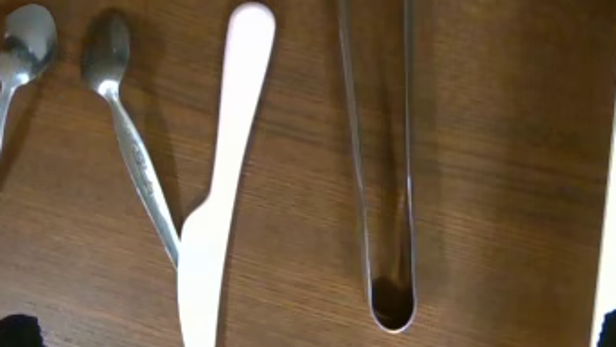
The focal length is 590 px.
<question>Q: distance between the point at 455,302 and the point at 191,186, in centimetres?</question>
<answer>about 13.6 centimetres</answer>
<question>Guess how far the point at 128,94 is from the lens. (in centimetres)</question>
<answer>about 28.5 centimetres</answer>
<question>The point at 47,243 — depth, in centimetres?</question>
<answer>about 29.1 centimetres</answer>
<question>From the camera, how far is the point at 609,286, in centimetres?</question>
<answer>about 21.7 centimetres</answer>
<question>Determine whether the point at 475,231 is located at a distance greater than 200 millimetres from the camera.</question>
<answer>yes</answer>
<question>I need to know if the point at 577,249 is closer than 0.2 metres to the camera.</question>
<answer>no</answer>
